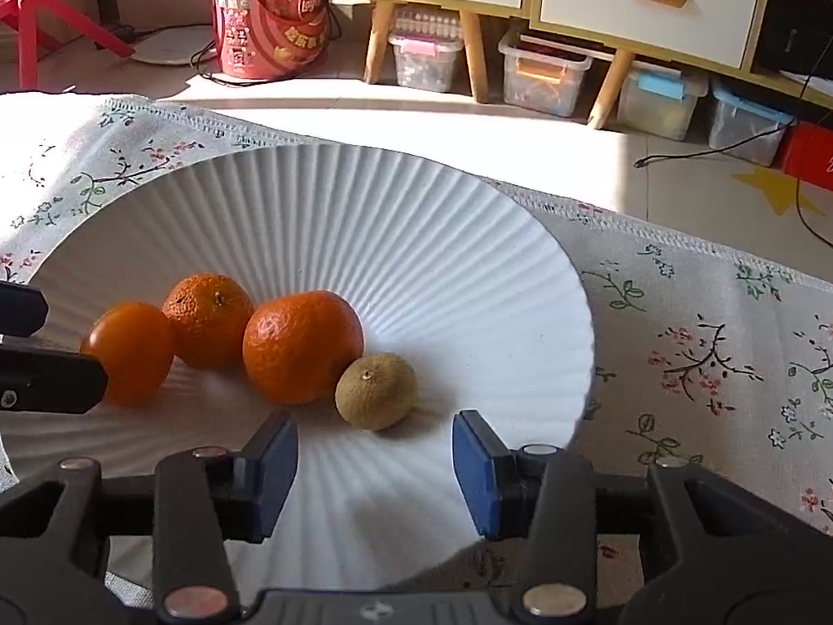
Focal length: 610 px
Measured across, the tan round fruit near <376, 390> comes to 2.7 centimetres.
The tan round fruit near <376, 390> and the plate near <453, 279> differ in depth, and the closer of them is the tan round fruit.
